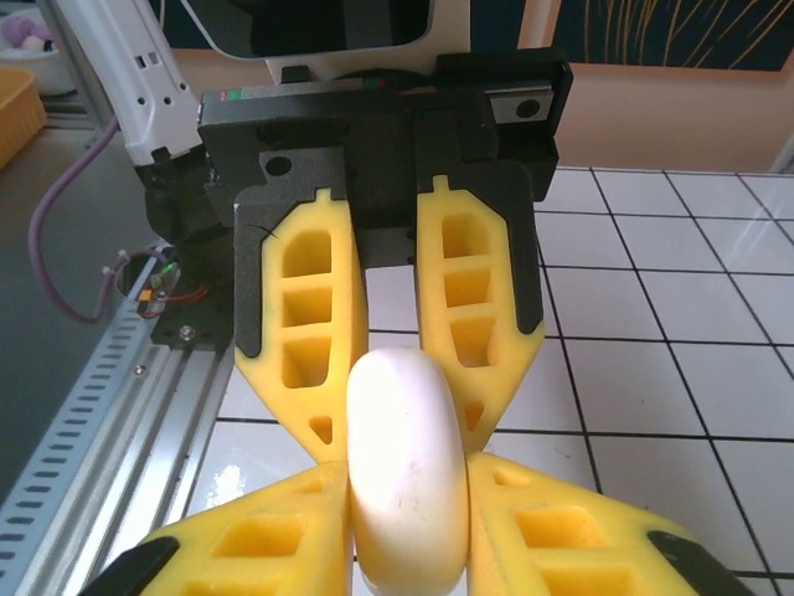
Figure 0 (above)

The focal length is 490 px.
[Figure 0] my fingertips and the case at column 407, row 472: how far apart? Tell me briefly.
It measures 0.017 metres.
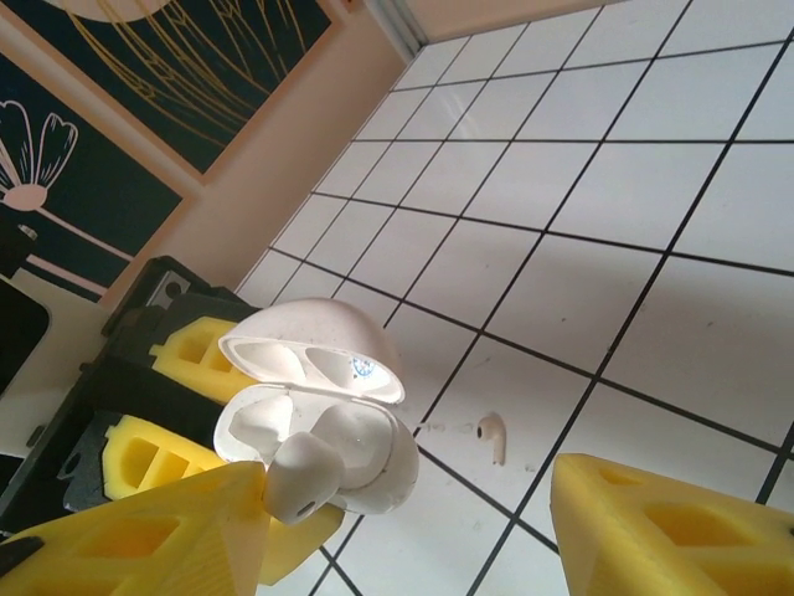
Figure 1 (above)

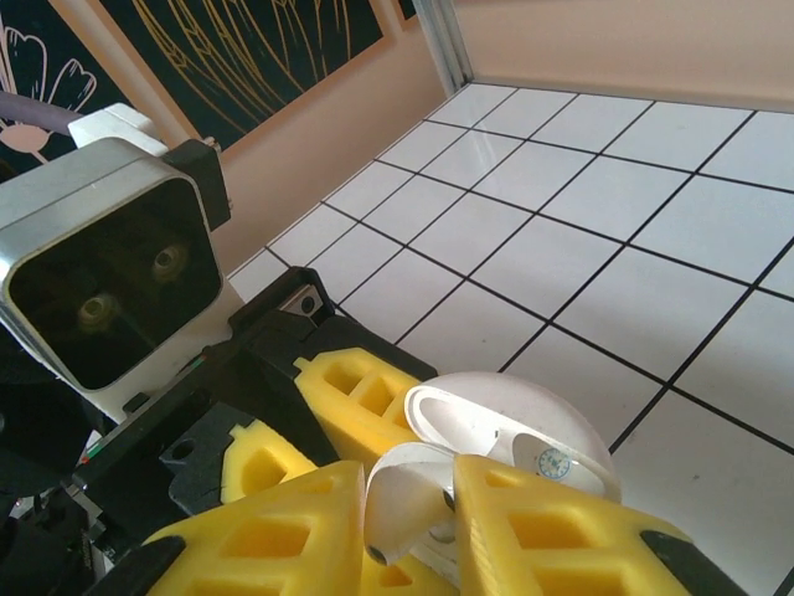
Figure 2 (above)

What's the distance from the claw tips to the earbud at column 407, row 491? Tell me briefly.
Around 0.003 metres, I'd say.
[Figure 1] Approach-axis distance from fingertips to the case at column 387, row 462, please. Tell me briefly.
Looks like 0.008 metres.
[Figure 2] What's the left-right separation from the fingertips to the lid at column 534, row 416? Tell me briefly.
Looks like 0.025 metres right.
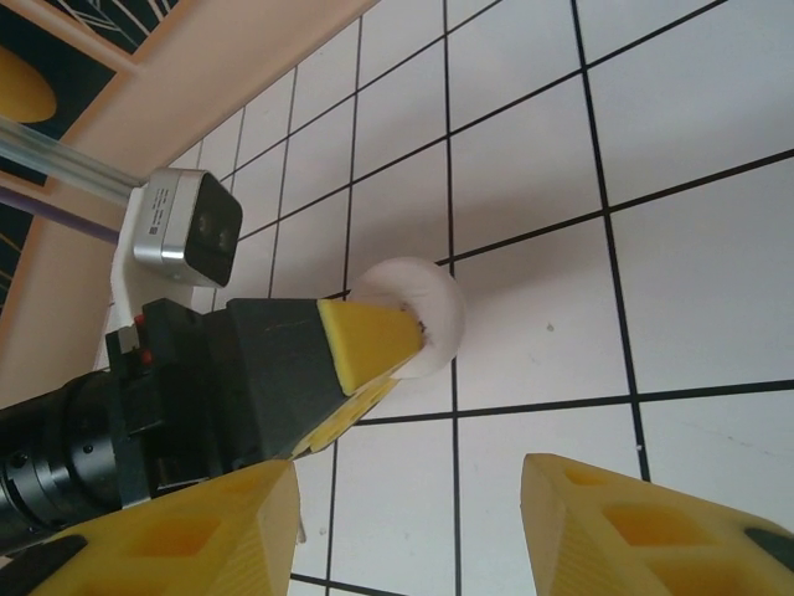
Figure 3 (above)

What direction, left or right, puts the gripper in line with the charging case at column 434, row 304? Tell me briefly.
Going by the photo, right.
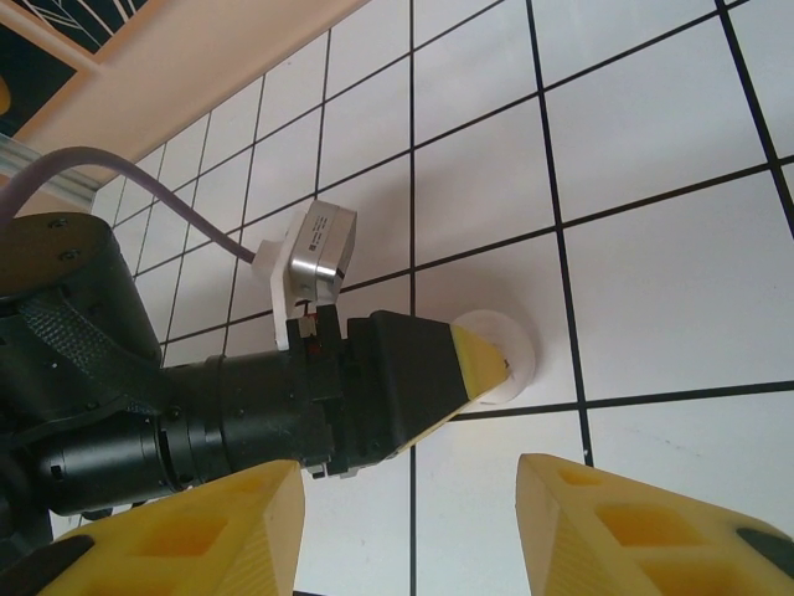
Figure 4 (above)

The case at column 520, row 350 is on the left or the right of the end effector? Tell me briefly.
Right, no doubt.
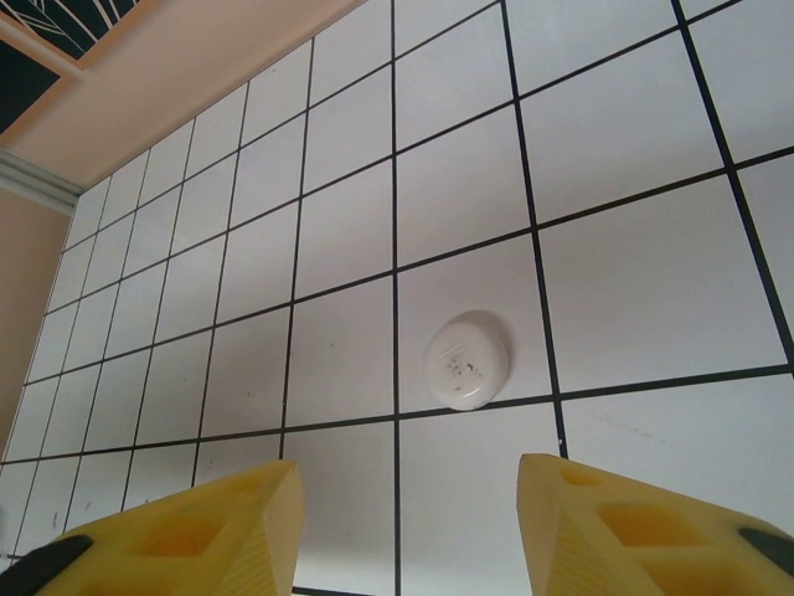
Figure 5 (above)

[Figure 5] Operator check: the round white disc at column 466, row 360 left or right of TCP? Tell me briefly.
My answer: right.
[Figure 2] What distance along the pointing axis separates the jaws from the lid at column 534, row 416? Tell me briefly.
0.008 metres more.
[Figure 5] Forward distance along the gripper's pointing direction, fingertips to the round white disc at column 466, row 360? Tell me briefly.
0.155 metres more.
